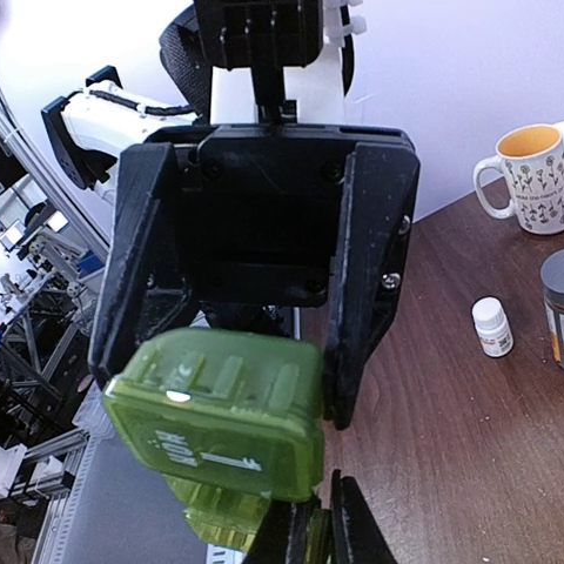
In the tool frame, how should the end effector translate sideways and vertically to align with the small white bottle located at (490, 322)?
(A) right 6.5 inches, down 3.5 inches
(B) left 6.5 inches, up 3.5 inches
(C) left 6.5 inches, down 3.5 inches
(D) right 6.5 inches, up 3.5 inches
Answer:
(A)
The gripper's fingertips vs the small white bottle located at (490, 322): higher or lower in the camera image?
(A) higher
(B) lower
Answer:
(B)
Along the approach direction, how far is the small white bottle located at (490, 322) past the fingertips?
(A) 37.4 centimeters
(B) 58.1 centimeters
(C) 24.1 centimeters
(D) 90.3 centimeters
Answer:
(C)
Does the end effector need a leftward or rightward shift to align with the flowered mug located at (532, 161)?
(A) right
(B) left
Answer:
(A)
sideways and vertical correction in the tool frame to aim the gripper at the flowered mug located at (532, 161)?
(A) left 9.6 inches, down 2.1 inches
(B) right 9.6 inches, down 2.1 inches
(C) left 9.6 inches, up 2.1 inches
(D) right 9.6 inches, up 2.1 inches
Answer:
(D)
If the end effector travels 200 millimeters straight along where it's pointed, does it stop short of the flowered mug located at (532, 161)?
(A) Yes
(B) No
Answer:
(A)
